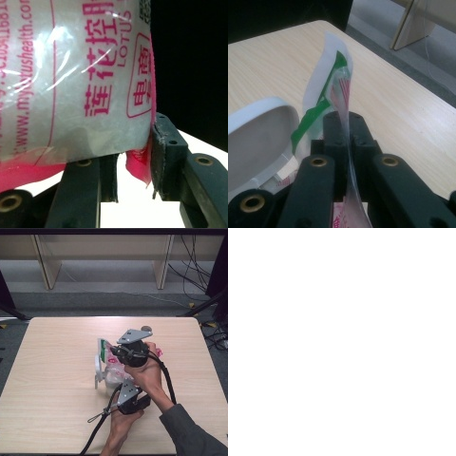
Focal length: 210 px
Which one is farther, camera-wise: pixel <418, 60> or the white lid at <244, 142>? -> Pixel <418, 60> lies farther out.
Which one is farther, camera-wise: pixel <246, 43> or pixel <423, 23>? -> Pixel <423, 23> lies farther out.
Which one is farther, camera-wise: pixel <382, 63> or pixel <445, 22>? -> Pixel <445, 22> lies farther out.
